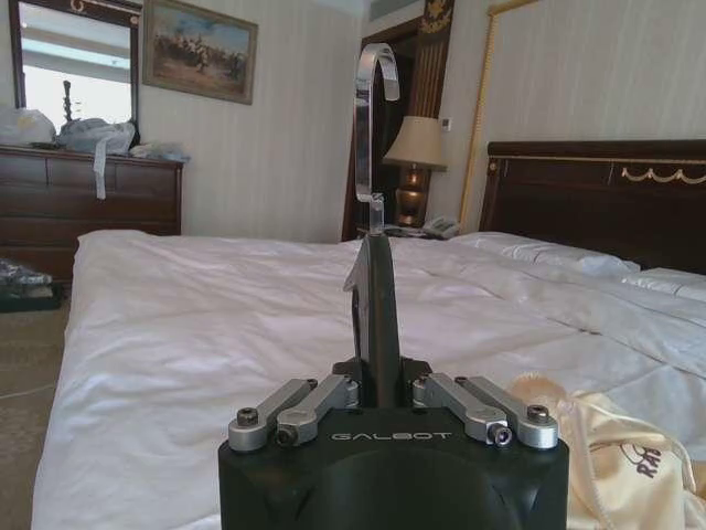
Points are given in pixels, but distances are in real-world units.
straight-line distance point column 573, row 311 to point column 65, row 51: 337.2 cm
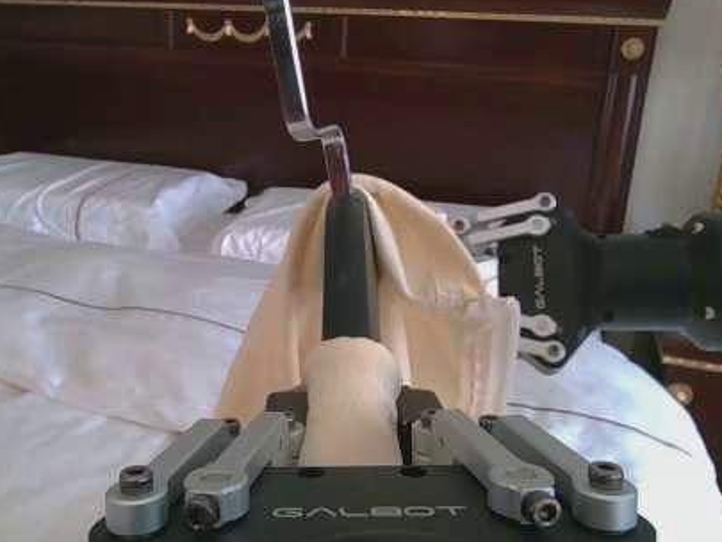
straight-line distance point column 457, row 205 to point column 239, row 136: 61.9 cm
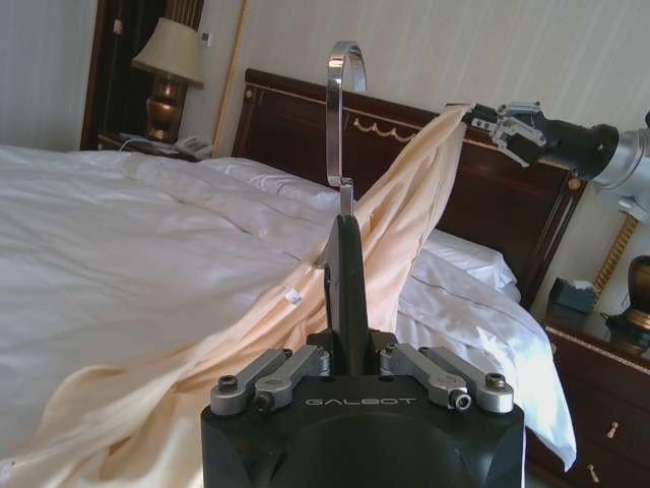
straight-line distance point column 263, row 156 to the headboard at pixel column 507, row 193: 141.5 cm
